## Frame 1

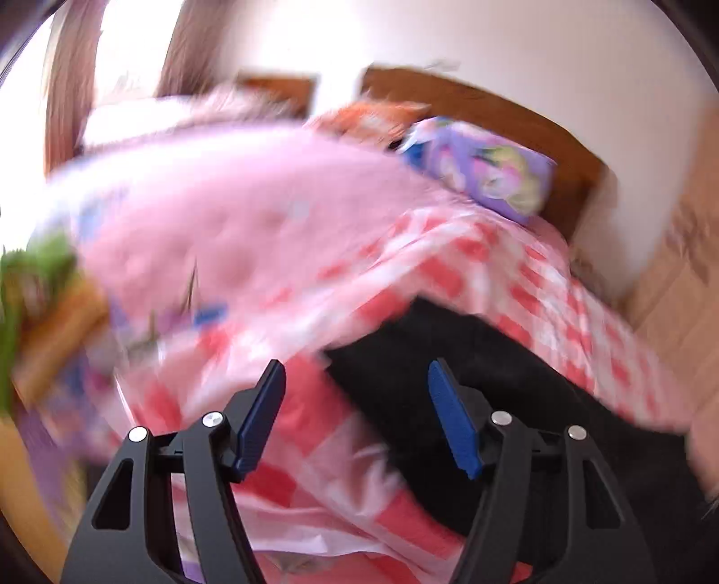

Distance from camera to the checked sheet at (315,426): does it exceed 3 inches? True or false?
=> true
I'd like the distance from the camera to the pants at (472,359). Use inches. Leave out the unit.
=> 8.0
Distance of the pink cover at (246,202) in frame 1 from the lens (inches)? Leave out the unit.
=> 21.5
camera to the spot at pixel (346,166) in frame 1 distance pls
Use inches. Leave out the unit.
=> 35.7
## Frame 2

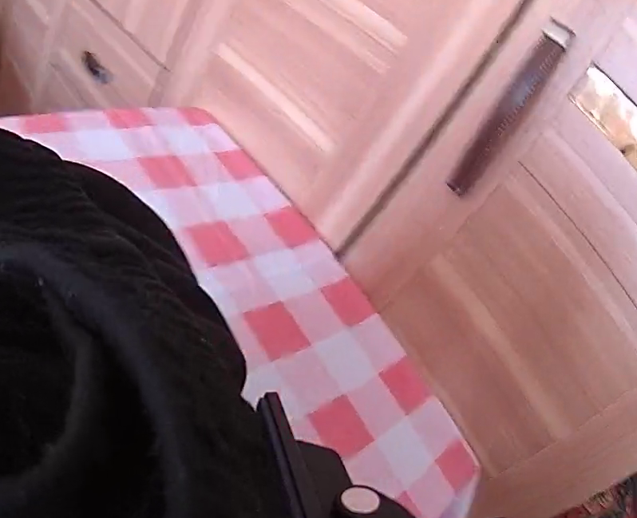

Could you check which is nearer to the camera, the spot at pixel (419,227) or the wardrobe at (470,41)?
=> wardrobe at (470,41)
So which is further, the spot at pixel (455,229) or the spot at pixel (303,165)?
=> spot at pixel (303,165)
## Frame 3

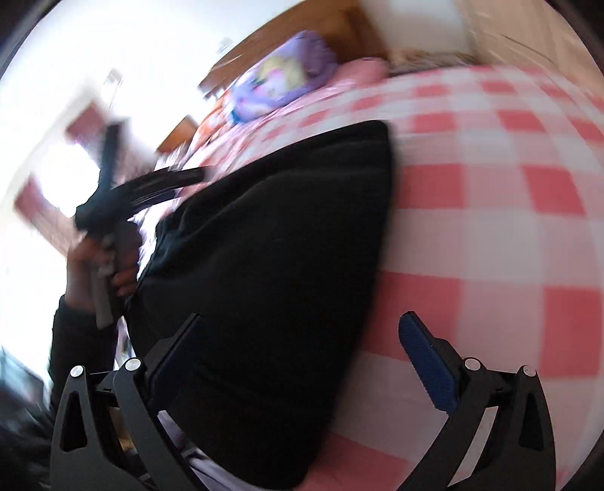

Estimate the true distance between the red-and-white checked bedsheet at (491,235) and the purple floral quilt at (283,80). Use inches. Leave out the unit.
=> 50.3
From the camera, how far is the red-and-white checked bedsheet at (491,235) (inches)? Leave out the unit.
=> 3.9
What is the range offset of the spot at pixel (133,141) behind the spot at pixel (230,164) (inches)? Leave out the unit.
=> 105.2
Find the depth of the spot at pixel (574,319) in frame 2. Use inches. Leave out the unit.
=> 17.1
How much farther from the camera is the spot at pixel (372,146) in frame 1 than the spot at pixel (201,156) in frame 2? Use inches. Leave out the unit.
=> 27.6
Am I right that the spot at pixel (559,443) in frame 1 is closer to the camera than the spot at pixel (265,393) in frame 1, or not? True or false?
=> true
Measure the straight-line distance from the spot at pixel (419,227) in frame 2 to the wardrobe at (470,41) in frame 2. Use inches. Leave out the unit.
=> 7.9
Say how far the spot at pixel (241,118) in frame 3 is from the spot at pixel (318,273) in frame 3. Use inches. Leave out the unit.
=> 59.9
